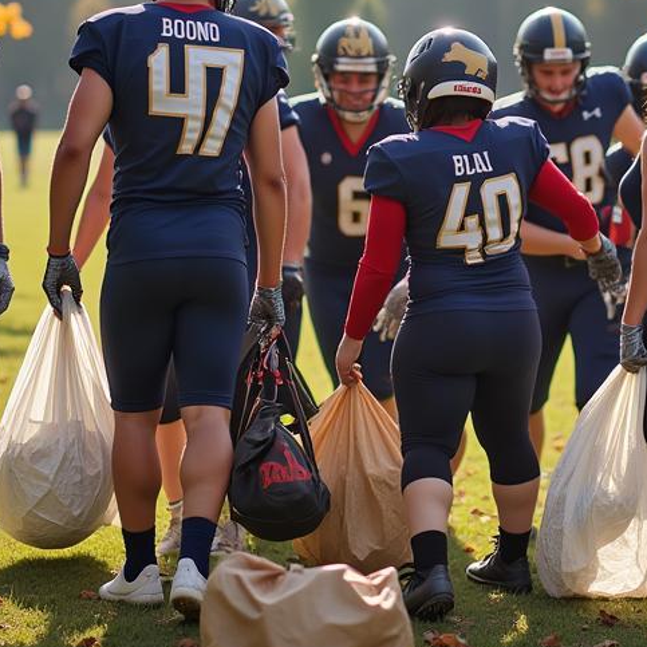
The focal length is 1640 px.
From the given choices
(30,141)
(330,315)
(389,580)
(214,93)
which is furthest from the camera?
(30,141)

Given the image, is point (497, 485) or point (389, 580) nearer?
point (389, 580)

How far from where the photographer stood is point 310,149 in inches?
316

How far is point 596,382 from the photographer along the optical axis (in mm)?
7874

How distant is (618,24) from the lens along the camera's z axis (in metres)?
77.5

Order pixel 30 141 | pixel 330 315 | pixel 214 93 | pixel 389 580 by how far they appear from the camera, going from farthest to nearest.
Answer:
pixel 30 141 > pixel 330 315 > pixel 214 93 > pixel 389 580

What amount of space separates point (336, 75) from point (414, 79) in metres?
1.73

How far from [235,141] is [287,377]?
89cm

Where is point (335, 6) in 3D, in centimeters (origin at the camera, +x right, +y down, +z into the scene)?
(45, -1210, 6201)

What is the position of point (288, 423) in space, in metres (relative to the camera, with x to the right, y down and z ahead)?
(-0.13, 0.37, 6.04)

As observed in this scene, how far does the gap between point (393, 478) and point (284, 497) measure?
39.8 inches

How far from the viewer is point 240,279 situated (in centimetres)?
598

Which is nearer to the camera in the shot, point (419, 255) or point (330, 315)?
point (419, 255)

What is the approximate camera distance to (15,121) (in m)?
37.9

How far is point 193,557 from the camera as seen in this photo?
589 cm

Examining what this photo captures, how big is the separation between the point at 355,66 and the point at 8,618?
10.4 ft

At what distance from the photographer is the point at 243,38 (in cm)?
599

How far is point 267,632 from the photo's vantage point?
4680mm

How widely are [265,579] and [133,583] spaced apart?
5.53 ft

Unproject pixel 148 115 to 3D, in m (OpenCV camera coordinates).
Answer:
(-0.62, -0.74, 5.82)

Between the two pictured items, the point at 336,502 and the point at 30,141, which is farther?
the point at 30,141

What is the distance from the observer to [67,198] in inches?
238

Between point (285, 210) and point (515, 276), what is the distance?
3.08 ft
